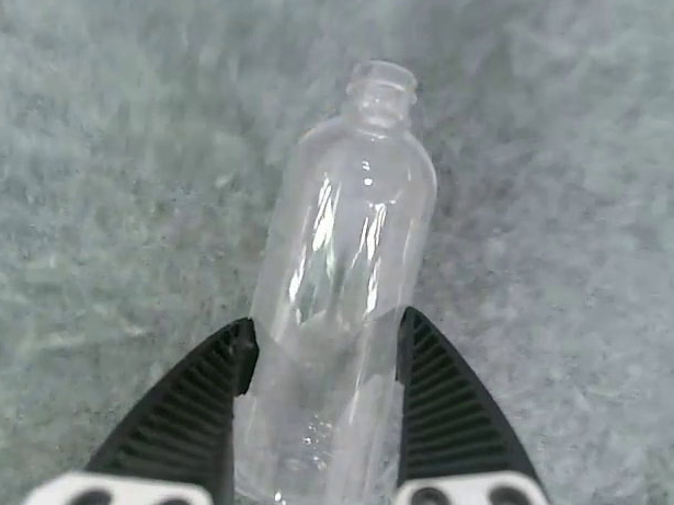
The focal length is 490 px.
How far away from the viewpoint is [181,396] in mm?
99

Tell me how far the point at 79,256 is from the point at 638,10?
0.235 metres

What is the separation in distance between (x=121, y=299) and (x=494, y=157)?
14.3cm

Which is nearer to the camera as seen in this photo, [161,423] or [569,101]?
[161,423]

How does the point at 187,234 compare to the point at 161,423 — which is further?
the point at 187,234

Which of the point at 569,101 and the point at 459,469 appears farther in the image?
the point at 569,101

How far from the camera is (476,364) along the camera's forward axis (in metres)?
0.195

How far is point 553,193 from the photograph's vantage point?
19.3 centimetres

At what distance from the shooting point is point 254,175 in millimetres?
172

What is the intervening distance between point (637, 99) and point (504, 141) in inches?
2.48

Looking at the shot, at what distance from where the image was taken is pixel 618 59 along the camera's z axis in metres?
0.200

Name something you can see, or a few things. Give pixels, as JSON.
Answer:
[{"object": "bottle", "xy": [346, 240]}]

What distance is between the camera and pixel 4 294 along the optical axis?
6.22 inches

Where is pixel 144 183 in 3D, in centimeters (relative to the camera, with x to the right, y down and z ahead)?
(-6.3, -2.3, 16.4)

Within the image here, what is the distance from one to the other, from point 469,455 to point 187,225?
11.7cm

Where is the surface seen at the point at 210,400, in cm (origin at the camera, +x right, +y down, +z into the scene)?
(-2.5, 3.0, 10.0)

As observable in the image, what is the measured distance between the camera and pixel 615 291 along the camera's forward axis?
0.671 feet

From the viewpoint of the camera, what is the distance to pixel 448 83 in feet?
0.607
